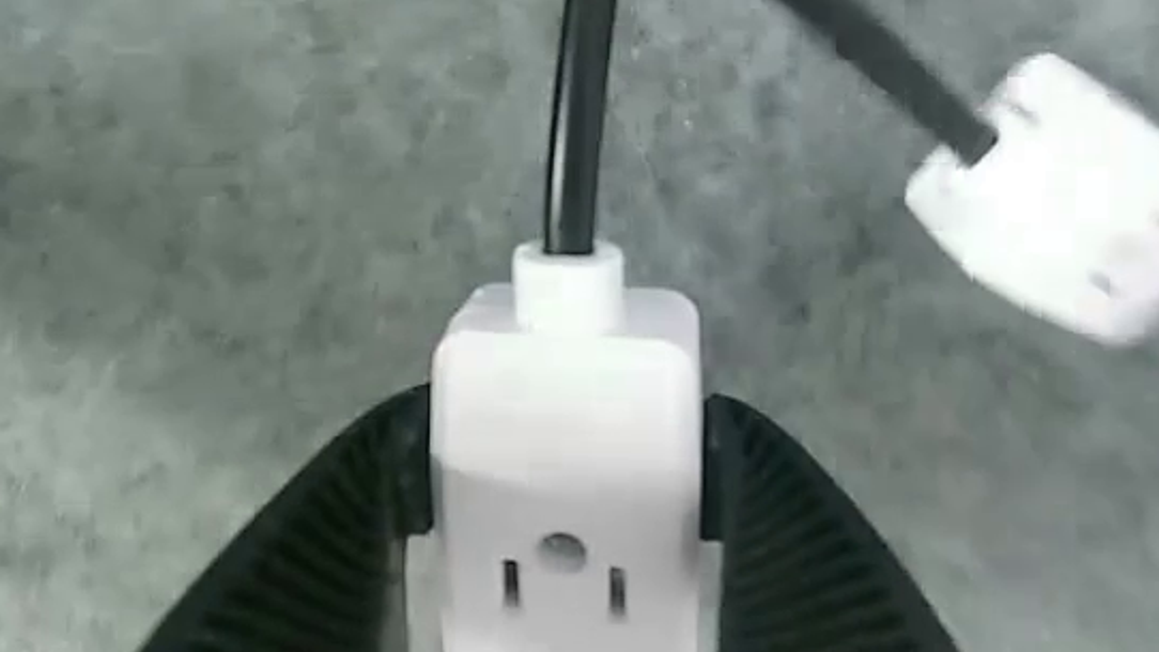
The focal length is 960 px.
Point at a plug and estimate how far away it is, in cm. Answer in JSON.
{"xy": [1093, 221], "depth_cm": 15.0}
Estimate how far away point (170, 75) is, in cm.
17.0
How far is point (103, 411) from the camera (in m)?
0.202
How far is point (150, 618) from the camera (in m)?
0.227
